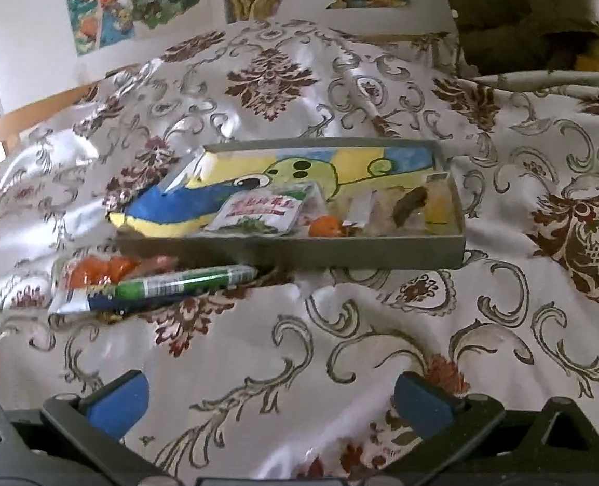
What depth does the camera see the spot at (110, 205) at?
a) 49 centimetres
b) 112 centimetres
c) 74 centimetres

a

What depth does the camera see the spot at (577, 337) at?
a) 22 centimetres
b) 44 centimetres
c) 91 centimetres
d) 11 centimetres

a

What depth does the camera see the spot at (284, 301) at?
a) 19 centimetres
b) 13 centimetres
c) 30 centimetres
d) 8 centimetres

c

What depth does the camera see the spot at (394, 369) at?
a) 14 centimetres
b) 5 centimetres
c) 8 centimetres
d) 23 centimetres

d

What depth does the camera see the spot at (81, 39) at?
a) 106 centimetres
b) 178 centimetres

a

